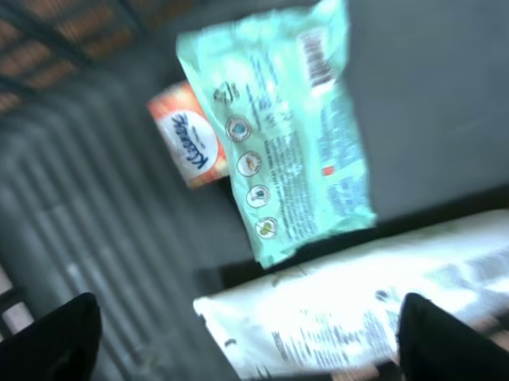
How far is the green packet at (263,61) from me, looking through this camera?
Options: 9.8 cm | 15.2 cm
15.2 cm
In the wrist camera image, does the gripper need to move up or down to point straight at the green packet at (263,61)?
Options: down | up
up
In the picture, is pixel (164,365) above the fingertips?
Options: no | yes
no
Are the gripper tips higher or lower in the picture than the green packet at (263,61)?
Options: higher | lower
lower
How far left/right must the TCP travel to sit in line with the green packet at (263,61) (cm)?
0.8 cm right.
